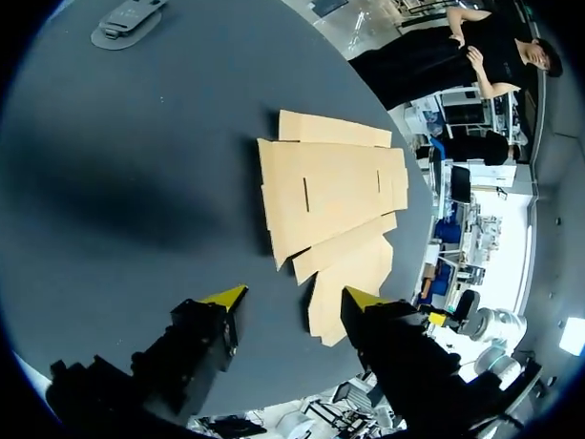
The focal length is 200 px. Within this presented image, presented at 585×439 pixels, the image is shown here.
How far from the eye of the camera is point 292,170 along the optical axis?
0.775 ft

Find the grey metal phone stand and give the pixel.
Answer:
(128, 18)

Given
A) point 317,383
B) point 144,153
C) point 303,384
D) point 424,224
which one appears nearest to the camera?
point 144,153

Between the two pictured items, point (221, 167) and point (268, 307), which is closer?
point (221, 167)

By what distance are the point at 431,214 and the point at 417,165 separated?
28.0cm

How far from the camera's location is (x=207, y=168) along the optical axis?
17.8cm

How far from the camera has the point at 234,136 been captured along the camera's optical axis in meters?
0.191

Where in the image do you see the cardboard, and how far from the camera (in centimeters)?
(328,196), 28.0 centimeters

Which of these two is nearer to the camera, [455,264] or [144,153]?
[144,153]

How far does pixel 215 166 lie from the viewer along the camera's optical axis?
18.3 cm

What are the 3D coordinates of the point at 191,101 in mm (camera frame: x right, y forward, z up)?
(-101, 157, 116)

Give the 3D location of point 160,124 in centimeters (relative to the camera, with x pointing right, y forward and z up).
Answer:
(-12.3, 14.3, 8.7)

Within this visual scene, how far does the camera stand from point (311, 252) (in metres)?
0.267

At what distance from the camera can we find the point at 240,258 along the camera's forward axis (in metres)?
0.208

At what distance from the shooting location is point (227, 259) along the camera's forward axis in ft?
0.654

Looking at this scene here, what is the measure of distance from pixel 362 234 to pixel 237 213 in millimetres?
231

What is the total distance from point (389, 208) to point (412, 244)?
245 millimetres

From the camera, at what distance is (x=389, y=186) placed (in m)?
0.386

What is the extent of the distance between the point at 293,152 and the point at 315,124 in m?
0.057
